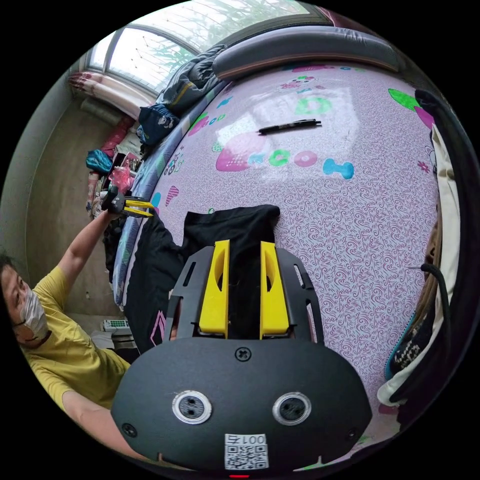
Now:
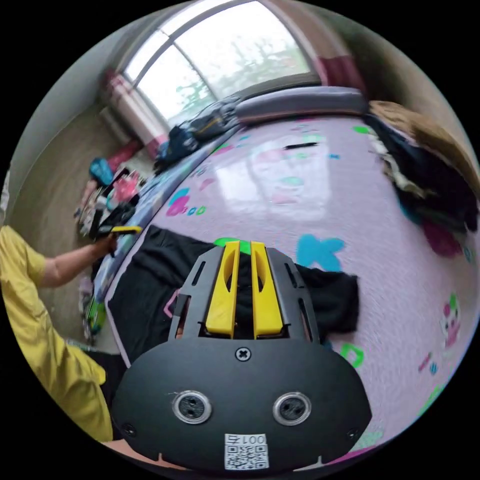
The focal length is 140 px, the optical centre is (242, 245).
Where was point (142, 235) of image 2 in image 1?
[139, 230]
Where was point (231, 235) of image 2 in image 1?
hidden
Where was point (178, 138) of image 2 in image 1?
[150, 120]
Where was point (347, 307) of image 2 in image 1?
hidden
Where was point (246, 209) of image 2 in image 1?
hidden
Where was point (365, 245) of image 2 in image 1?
hidden
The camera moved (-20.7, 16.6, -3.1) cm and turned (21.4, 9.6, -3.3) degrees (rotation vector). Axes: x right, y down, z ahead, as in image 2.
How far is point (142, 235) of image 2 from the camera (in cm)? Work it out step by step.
Same point in image 1: (139, 230)
Lens distortion: too large to triangulate
Depth by eye ≈ 61.9 cm
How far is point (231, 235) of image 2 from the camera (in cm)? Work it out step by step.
Same point in image 1: hidden, so can't triangulate
Depth by eye ≈ 35.9 cm
